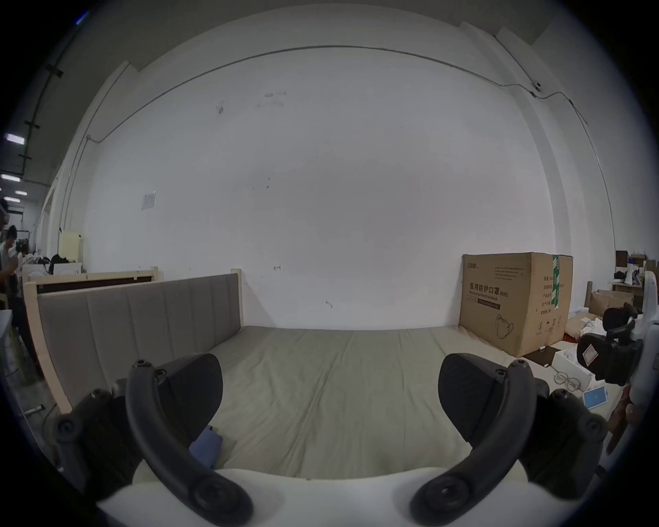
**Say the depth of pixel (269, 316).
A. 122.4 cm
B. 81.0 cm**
A

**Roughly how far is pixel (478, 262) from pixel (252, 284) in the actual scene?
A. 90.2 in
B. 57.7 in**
B

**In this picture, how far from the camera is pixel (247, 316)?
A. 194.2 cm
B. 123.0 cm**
B

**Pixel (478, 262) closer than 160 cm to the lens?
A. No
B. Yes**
B

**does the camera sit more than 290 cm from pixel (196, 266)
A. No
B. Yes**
A

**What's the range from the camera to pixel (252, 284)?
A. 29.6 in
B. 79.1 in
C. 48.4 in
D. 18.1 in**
C

